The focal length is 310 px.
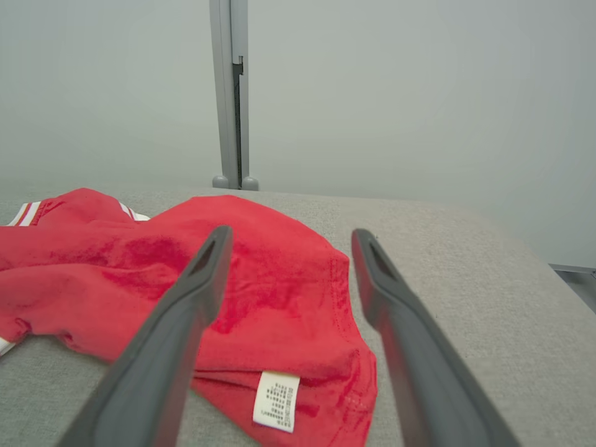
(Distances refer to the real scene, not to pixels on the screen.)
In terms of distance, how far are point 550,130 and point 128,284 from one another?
80.0 cm

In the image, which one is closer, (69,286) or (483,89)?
(69,286)

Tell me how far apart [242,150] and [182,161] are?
0.463 feet

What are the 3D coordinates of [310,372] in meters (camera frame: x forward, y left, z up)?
(0.186, -0.008, -0.092)

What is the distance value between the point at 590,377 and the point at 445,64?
54.6 centimetres

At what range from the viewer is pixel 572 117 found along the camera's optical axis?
1.966 feet

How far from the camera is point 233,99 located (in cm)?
63.2

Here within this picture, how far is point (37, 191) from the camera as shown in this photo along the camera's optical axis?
1.307 feet

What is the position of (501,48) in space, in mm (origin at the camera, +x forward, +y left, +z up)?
(545, -377, 325)

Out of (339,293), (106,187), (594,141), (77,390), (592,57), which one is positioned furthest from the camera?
(594,141)

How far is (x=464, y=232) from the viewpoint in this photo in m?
0.381

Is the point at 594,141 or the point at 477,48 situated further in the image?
the point at 594,141

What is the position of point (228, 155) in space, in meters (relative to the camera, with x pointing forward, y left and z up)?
(0.686, 0.159, 0.155)

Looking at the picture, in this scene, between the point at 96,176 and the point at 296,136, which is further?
the point at 96,176

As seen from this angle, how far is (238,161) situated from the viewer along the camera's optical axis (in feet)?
2.323

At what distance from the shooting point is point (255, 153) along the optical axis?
0.685 meters

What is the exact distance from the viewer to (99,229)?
0.250 m

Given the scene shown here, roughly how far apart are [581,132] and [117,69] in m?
0.966

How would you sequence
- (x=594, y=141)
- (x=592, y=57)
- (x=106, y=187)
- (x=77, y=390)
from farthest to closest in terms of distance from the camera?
(x=594, y=141)
(x=592, y=57)
(x=106, y=187)
(x=77, y=390)

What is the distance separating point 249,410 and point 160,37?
64.9 centimetres

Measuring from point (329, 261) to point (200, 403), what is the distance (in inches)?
5.34

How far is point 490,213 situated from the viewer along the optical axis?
72.6 cm

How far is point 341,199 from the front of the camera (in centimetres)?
43.1
